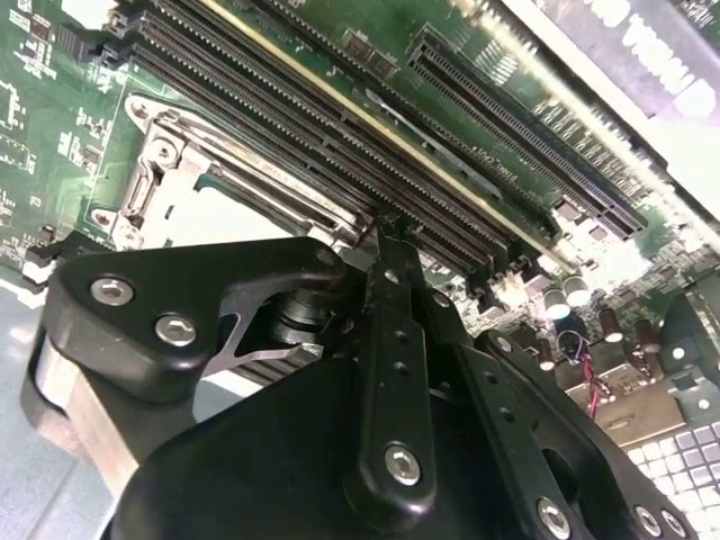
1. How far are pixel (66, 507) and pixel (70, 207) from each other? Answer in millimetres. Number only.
116
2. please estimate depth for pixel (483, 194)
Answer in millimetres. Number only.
142
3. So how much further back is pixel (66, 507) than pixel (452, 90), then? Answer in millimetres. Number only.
54
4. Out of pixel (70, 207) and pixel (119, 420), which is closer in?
pixel (119, 420)
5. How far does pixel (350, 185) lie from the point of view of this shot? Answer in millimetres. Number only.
149
